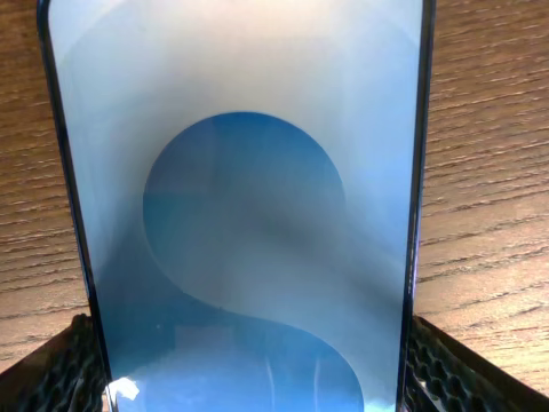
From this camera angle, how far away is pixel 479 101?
84 mm

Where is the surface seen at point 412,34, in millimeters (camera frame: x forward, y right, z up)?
(75, 27, 34)

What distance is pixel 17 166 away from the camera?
0.09m

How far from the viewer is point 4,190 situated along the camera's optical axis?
8.6 cm

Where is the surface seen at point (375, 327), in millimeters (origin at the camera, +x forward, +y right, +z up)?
(90, 24, -29)

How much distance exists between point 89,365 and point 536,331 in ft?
0.37

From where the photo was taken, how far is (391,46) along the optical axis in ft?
0.24

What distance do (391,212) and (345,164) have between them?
0.01 metres

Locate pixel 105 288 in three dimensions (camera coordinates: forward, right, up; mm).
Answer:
(83, -38, -19)

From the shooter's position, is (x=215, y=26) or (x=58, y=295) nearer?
(x=215, y=26)

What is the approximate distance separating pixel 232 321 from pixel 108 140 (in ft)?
0.16

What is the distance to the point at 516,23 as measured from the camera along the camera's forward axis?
80 millimetres

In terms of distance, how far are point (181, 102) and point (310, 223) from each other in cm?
3.7

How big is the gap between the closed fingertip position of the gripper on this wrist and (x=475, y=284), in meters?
0.06

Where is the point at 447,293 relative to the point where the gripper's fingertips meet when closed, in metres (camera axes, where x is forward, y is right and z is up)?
(0.002, 0.050, 0.012)

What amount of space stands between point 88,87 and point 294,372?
0.259 feet

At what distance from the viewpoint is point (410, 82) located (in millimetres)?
77

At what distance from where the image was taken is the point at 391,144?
0.08 meters

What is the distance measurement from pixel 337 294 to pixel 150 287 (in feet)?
0.14

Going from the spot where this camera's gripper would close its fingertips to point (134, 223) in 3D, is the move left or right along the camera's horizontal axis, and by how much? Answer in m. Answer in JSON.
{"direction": "left", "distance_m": 0.025}

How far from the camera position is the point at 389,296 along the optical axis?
0.09 m

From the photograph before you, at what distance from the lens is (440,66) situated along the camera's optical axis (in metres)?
0.08
